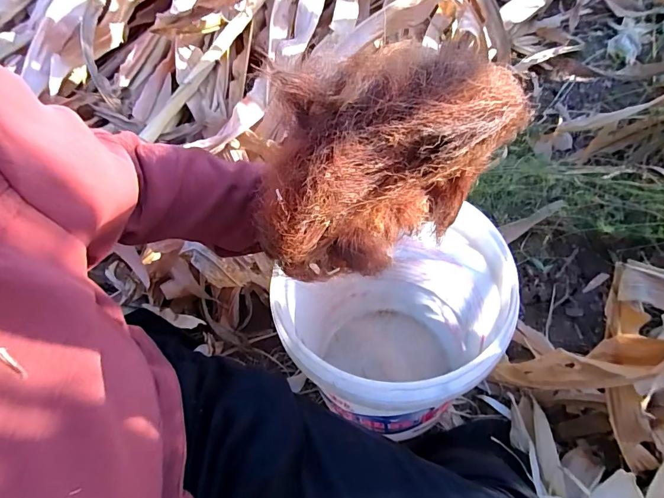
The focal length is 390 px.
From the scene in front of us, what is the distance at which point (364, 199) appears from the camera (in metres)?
0.325

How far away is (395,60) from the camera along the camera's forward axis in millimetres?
291

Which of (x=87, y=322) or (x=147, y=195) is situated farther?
(x=147, y=195)

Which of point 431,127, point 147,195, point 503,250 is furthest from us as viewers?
point 503,250

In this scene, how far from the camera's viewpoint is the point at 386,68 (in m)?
0.291

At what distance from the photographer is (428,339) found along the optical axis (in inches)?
31.42

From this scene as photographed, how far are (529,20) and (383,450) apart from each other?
1407 mm

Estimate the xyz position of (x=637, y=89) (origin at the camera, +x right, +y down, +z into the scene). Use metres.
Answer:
(0.824, -0.432, 1.062)

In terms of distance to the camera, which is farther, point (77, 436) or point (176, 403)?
point (176, 403)

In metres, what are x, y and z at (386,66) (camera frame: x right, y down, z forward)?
(0.040, -0.135, 0.292)

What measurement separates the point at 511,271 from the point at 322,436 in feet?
1.031

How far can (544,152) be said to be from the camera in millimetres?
1056

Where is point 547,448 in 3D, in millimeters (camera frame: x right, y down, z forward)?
(325, 301, 594)

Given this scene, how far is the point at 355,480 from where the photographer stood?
12.46 inches

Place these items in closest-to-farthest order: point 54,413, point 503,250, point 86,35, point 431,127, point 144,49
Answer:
point 54,413 < point 431,127 < point 503,250 < point 86,35 < point 144,49

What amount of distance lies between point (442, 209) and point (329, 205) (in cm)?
15.4

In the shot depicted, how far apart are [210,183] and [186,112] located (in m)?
0.435

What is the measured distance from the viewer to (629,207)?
2.245ft

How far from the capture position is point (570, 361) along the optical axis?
0.468 metres

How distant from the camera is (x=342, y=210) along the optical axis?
12.79 inches

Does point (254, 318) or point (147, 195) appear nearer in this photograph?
point (147, 195)

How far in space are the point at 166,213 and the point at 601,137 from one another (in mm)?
1063

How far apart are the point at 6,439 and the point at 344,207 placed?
0.803 ft
